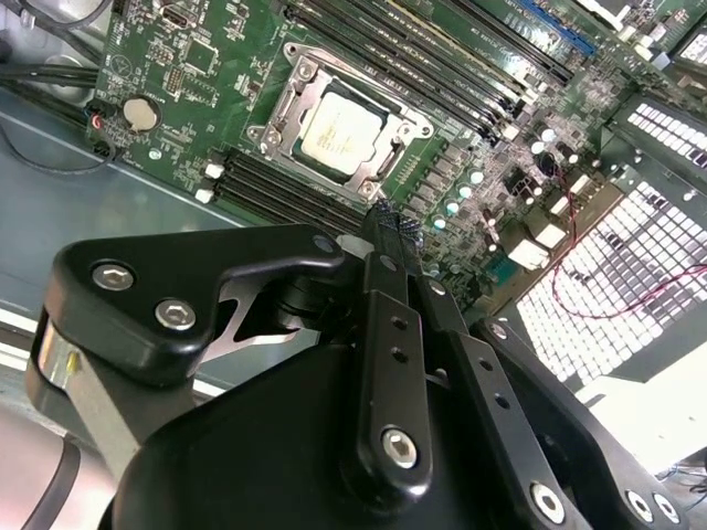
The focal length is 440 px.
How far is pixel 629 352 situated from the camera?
215mm

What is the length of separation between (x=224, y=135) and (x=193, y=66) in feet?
0.141

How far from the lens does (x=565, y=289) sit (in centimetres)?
27.4

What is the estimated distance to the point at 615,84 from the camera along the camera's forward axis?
259mm

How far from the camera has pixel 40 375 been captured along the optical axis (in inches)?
3.14

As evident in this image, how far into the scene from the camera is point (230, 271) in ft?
0.291

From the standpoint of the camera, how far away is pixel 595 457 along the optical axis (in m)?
0.084

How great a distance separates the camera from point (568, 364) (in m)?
0.247

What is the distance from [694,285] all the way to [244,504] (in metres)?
0.227

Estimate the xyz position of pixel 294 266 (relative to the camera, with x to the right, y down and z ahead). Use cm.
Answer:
(-1.3, 0.1, 10.3)

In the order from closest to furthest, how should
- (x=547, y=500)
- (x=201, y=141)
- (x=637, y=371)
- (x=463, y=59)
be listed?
(x=547, y=500) → (x=637, y=371) → (x=463, y=59) → (x=201, y=141)

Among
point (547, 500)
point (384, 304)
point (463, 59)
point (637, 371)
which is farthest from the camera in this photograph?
point (463, 59)

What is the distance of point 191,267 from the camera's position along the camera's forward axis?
3.32 inches

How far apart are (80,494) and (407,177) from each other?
330mm

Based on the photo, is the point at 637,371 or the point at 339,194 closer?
the point at 637,371

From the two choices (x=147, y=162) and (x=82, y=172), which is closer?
(x=82, y=172)

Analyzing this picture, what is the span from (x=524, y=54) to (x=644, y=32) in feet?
0.221

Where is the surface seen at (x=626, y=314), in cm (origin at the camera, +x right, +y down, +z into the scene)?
(14.3, 2.7, 22.6)

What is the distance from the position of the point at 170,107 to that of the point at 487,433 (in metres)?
0.272

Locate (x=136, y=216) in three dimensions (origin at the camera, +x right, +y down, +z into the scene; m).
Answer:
(-0.131, -0.028, 0.265)

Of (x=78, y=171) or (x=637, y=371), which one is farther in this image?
(x=78, y=171)

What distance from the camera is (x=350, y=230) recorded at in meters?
0.318
